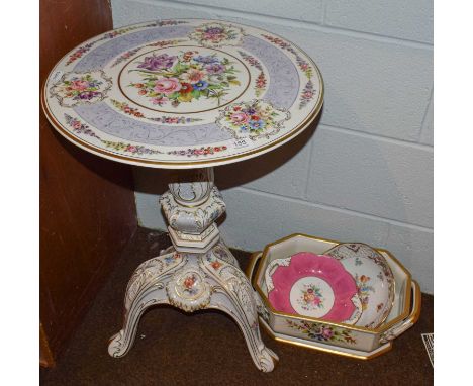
Give the 3D distance separating the table pedestal column @ (193, 270) and the rectangular porcelain tray @ (356, 333). Report lengths in m.
0.41 meters

